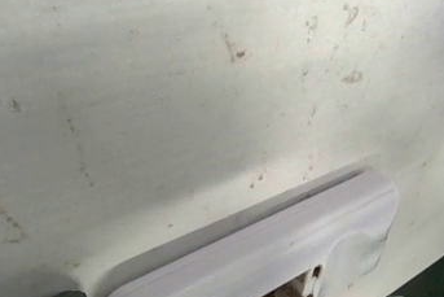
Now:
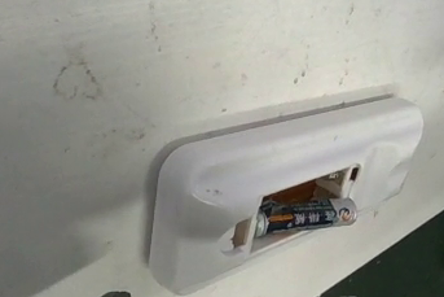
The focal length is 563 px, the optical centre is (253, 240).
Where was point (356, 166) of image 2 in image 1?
[318, 265]
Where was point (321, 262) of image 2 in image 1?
out of view
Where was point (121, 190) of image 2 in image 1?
out of view
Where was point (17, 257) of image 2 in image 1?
out of view
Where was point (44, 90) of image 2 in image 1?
out of view
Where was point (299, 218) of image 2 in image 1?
out of view
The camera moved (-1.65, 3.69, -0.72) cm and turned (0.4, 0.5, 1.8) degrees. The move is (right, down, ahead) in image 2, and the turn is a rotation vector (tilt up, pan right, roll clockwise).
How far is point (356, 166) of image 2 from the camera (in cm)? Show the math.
In image 1: (318, 265)
Lens distortion: small
Without the rotation = (318, 265) rotated by (-0.4, -0.5, -1.8) degrees = (314, 267)
Parallax in y = 267 − 166 = 101 px
Pixels from centre = 267 − 240 = 27 px
Depth = (focal length × move down − pixels from centre × move ahead) ÷ parallax = (563 × 3.69 − 27 × (-0.72)) ÷ 101 = (2077.47 − (-19.44)) ÷ 101 = 2096.91 ÷ 101 = 20.8 cm
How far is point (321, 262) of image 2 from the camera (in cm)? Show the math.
In image 1: out of view, so can't triangulate
Depth ≈ 27.7 cm
